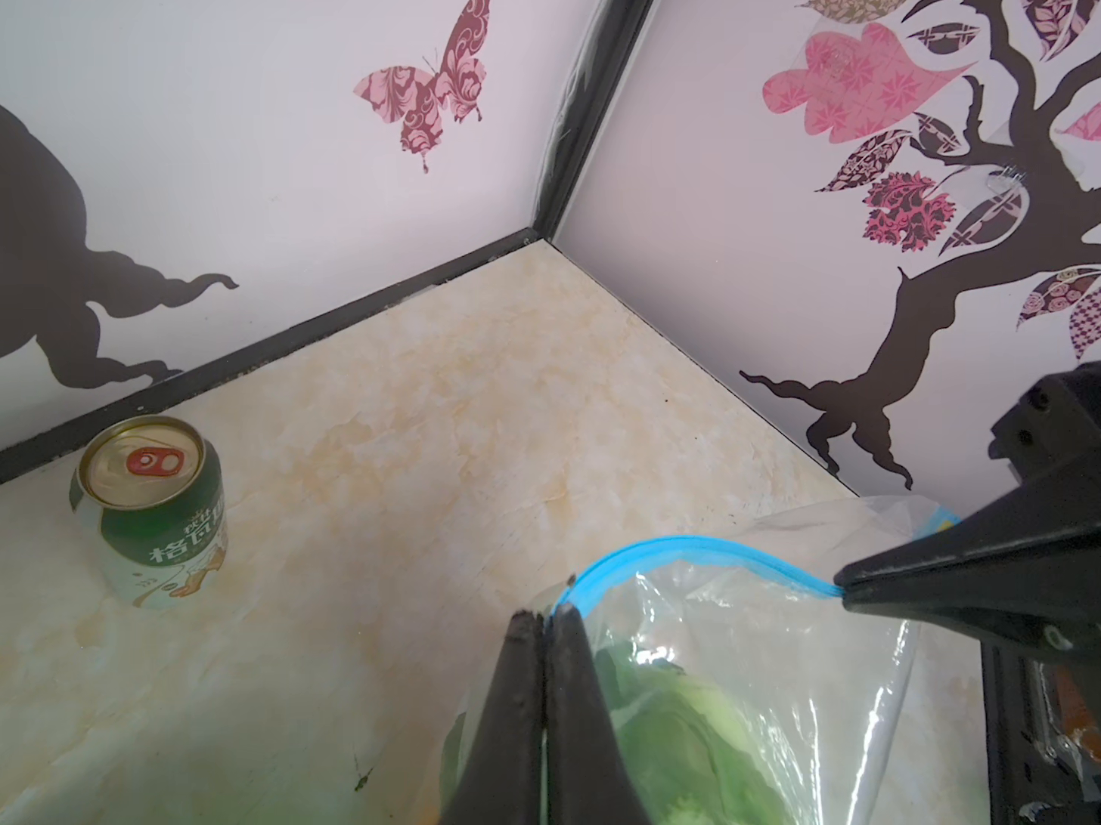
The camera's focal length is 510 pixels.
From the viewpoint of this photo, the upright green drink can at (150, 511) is 25.4 cm away.
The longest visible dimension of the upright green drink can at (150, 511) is 11.2 cm.
